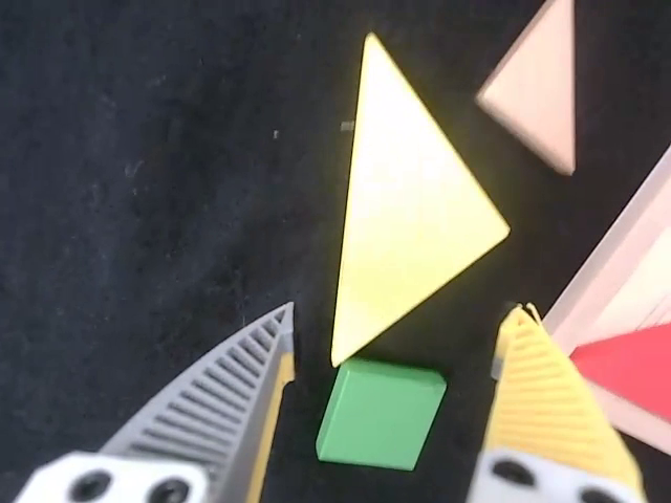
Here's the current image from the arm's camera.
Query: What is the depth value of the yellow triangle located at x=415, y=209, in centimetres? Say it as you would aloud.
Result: Thirteen centimetres.
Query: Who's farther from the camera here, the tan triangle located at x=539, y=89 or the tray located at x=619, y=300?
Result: The tray.
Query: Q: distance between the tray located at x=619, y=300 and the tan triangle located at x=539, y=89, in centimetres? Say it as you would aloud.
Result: Seven centimetres.
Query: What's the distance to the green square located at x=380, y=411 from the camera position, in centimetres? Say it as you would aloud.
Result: Fifteen centimetres.
